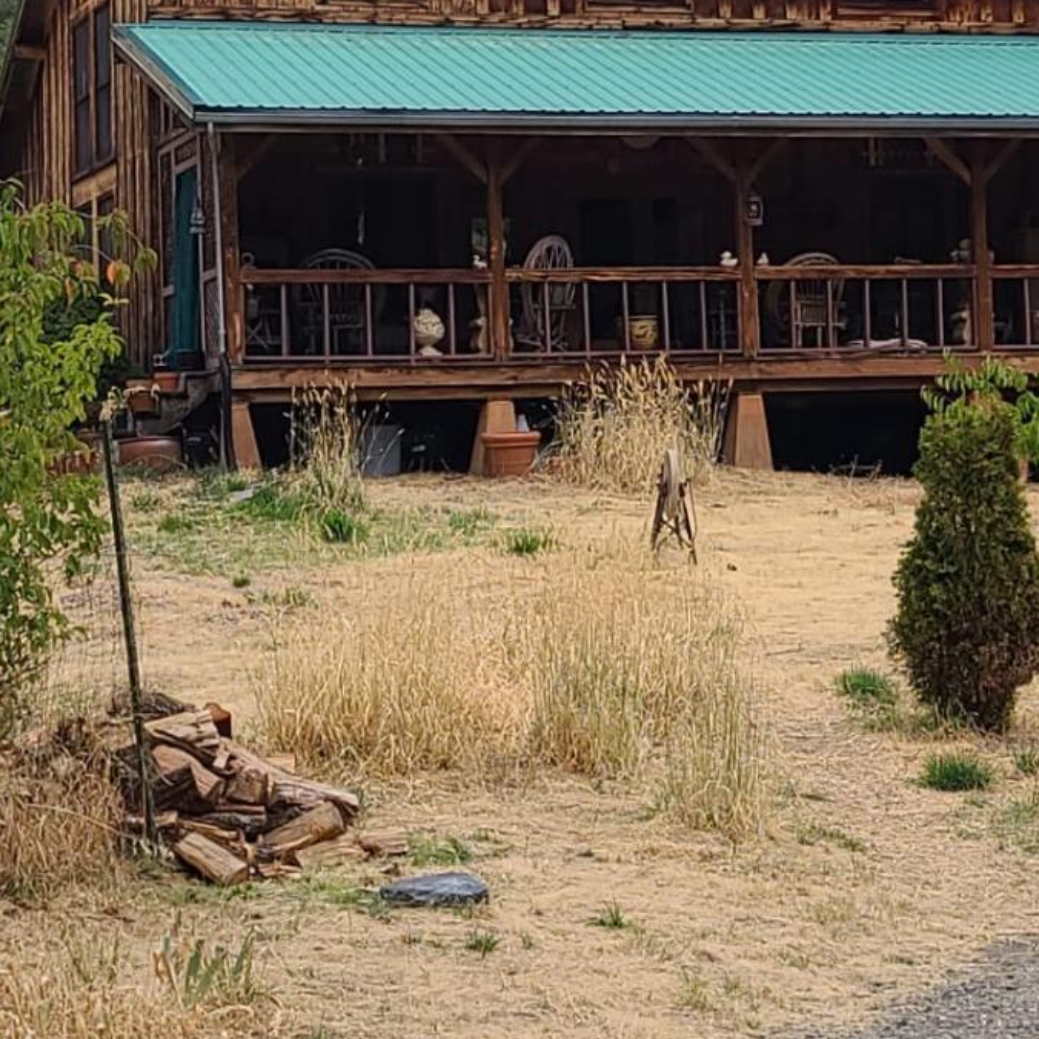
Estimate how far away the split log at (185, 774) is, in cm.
935.2
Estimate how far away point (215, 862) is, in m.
8.969
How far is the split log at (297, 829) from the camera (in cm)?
933.6
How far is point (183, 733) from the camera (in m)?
9.586
